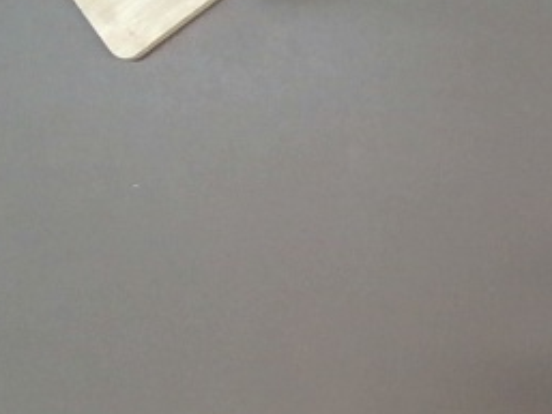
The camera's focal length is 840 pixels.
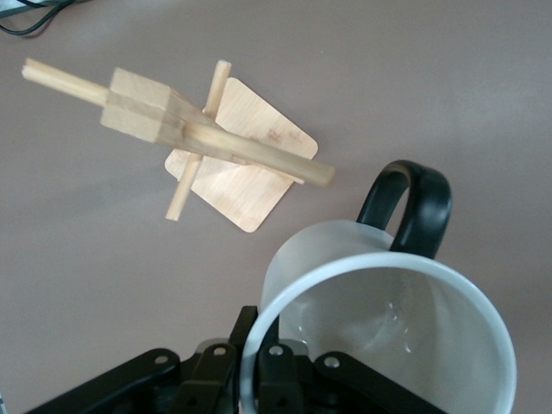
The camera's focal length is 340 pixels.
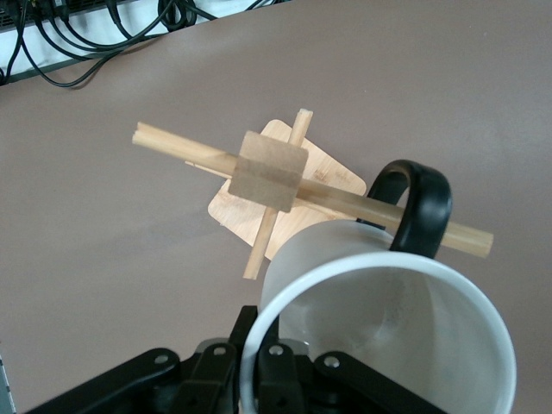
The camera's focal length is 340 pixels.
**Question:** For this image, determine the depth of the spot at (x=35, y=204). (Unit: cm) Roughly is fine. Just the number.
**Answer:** 48

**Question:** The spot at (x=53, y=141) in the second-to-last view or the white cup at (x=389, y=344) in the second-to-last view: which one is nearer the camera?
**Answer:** white cup at (x=389, y=344) in the second-to-last view

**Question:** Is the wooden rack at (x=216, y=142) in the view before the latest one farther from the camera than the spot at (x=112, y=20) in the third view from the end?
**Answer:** no

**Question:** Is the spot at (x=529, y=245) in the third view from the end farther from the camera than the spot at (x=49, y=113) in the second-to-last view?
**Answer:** yes

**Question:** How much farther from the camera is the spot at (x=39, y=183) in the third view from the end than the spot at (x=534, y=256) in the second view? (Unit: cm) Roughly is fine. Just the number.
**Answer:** 18

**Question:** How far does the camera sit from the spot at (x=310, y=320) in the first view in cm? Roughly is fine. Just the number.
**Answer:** 64

